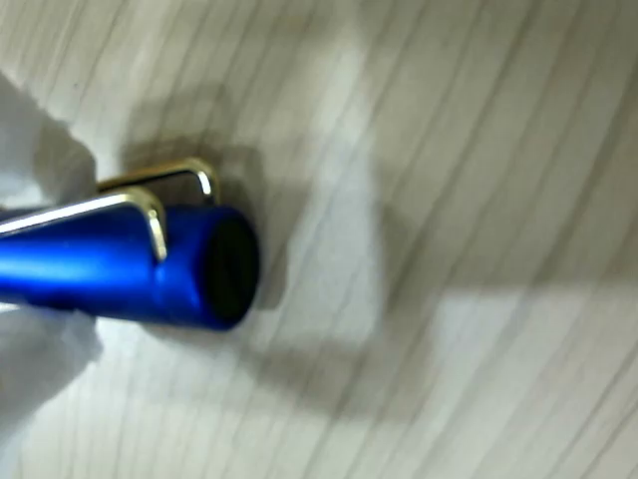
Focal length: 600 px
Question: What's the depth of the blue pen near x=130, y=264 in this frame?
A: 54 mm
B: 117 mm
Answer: A: 54 mm

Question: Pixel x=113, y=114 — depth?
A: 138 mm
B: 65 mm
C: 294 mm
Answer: B: 65 mm

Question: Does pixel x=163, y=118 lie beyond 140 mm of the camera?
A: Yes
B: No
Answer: B: No

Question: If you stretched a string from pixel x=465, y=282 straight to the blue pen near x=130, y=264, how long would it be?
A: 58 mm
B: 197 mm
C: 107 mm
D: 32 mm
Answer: D: 32 mm

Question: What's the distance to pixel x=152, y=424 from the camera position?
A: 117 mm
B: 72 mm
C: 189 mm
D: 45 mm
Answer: B: 72 mm

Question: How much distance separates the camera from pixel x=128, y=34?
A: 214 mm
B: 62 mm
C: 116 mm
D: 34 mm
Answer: B: 62 mm

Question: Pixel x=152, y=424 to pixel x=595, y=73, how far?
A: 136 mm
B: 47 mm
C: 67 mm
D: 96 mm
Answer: C: 67 mm

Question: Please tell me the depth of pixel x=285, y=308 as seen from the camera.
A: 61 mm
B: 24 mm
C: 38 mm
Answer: A: 61 mm

